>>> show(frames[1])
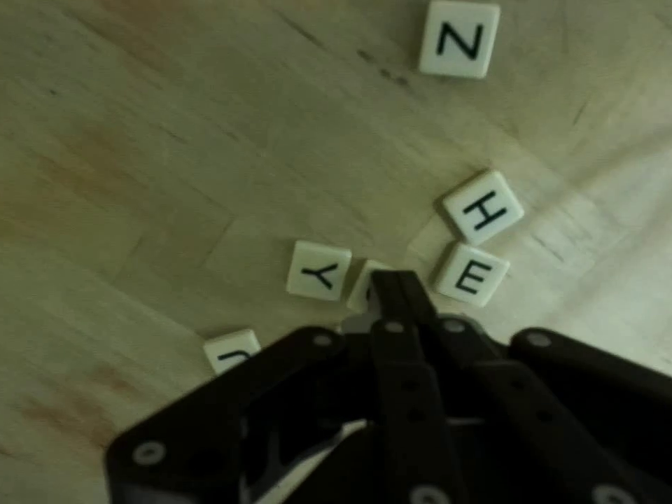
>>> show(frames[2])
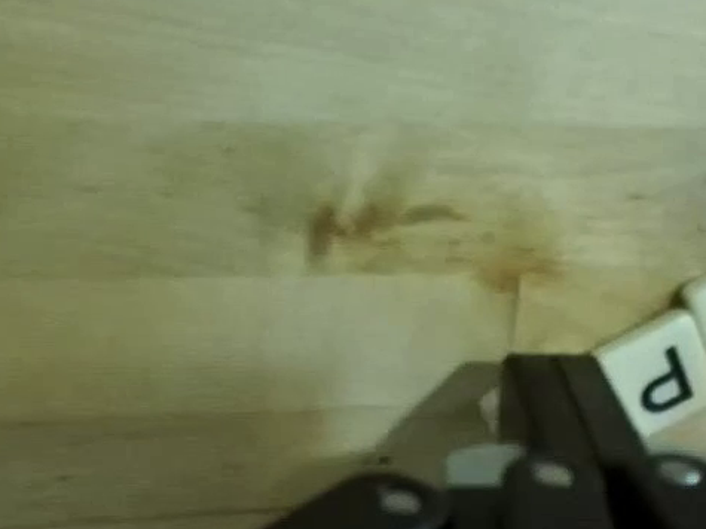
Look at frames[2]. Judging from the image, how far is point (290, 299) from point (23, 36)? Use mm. 54
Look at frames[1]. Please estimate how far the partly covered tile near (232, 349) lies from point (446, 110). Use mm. 106
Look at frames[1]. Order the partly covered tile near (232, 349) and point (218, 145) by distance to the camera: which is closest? point (218, 145)
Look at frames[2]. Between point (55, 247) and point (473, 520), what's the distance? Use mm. 72
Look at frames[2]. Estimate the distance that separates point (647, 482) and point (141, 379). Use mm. 79
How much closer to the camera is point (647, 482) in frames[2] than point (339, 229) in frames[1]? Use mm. 43
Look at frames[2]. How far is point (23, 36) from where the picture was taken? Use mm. 146
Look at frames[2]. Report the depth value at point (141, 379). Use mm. 167
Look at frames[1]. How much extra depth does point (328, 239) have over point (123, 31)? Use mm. 29
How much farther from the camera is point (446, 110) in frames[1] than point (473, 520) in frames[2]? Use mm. 30
